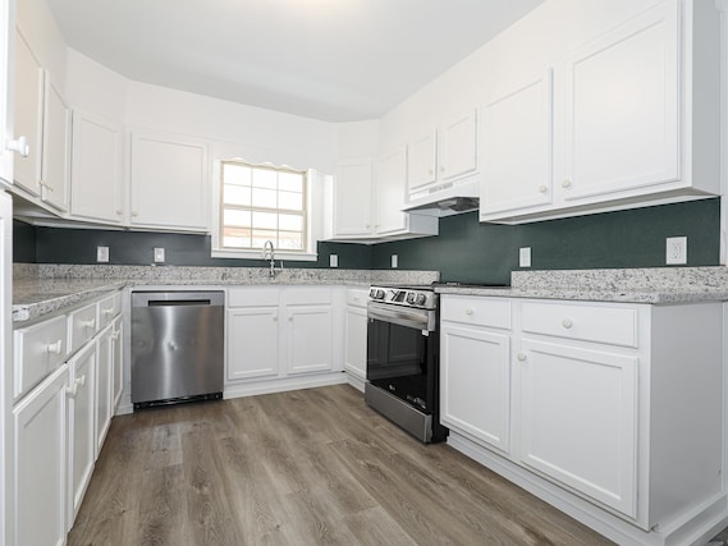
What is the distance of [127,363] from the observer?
2.87 metres

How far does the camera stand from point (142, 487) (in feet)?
6.18

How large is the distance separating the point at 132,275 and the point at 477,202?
9.53ft

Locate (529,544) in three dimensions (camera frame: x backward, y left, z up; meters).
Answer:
(-1.55, -0.64, -1.06)

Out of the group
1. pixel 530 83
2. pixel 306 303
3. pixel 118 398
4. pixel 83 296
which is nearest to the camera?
pixel 83 296

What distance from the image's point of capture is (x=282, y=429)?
2619mm

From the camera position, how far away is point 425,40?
8.60ft

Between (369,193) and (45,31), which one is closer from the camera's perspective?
(45,31)

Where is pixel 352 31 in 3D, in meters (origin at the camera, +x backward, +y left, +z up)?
(-2.53, 0.07, 1.55)

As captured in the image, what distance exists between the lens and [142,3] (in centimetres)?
227

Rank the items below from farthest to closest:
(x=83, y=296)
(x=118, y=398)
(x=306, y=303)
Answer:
(x=306, y=303)
(x=118, y=398)
(x=83, y=296)

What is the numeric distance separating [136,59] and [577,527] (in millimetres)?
3873

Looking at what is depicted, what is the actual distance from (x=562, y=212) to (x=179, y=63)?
113 inches

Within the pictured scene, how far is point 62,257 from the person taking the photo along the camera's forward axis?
10.2 ft

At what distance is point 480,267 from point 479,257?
8 cm

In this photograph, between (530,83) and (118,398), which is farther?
(118,398)

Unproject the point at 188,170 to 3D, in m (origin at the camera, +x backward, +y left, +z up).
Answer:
(-3.37, 1.51, 0.88)

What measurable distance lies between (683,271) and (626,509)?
3.46ft

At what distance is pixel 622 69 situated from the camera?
178cm

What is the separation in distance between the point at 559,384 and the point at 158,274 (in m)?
3.21

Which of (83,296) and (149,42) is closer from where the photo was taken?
(83,296)

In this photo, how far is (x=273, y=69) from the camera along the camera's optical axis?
3.01m

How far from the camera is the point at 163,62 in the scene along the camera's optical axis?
9.51 feet
